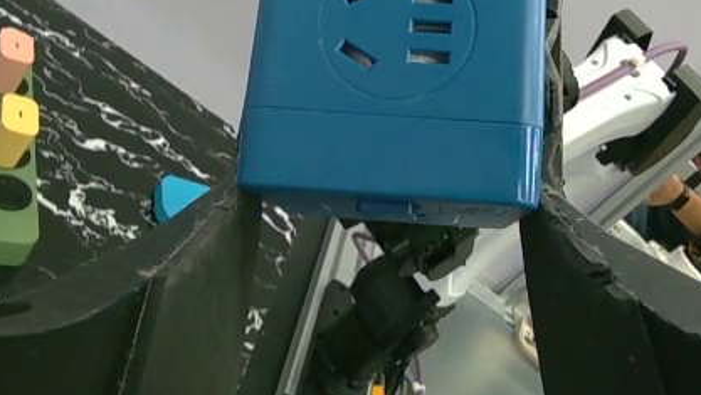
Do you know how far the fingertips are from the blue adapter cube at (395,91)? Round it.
Roughly 3 cm.
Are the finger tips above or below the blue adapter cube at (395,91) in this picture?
Below.
